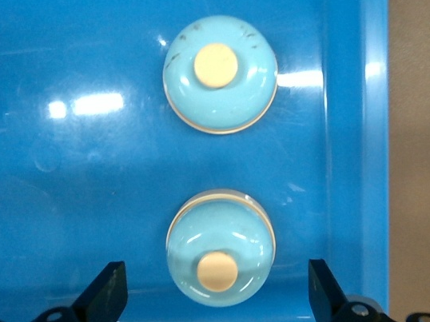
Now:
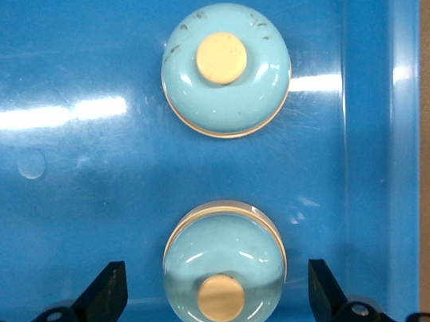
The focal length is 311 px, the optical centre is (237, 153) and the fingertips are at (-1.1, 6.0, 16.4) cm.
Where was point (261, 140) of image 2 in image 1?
[252, 135]
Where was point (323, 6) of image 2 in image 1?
[306, 15]
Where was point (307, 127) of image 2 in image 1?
[293, 123]
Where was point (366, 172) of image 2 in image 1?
[344, 164]
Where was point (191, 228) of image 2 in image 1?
[190, 213]
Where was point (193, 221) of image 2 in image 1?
[192, 207]
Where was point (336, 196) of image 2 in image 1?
[319, 183]
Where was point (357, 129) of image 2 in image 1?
[336, 126]
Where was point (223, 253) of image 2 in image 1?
[219, 234]
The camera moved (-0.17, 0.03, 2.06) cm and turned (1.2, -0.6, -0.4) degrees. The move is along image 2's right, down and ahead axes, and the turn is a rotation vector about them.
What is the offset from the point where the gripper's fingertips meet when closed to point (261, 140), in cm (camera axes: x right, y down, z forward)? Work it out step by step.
Same point in image 1: (252, 135)
Lens distortion: small
Corrected for the turn = (252, 135) rotated by (-1.2, 0.6, 0.4) degrees = (255, 142)
Disparity in x = 255 − 261 = -6 px, too small to triangulate
Estimated depth ≈ 16.6 cm
Right of the camera = (x − centre x) × depth / focal length = (261 − 237) × 16.6 / 311 = 1.3 cm
Down from the camera = (y − centre y) × depth / focal length = (140 − 153) × 16.6 / 311 = -0.7 cm
From the fingertips = (right, down, depth) − fingertips = (1.3, -0.7, 16.6) − (-1.1, 6.0, 16.4) = (2.4, -6.7, 0.2) cm
Between the fingers? no
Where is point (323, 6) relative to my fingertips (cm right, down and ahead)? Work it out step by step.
Same point in image 1: (306, 15)
Lens distortion: small
Corrected for the turn = (306, 15) rotated by (-1.2, 0.6, 0.4) degrees = (310, 23)
Disparity in y = 23 − 6 = 17 px
Pixels from centre = 23 − 153 = -130 px
Depth = (focal length × move down − pixels from centre × move ahead) / disparity = (311 × 0.03 − (-130) × 2.06) / 17 = (9.33 − (-267.8)) / 17 = 277.13 / 17 = 16.3 cm
Right of the camera = (x − centre x) × depth / focal length = (323 − 237) × 16.3 / 311 = 4.5 cm
Down from the camera = (y − centre y) × depth / focal length = (6 − 153) × 16.3 / 311 = -7.7 cm
From the fingertips = (right, down, depth) − fingertips = (4.5, -7.7, 16.3) − (-1.1, 6.0, 16.4) = (5.6, -13.7, -0.1) cm
Between the fingers? no
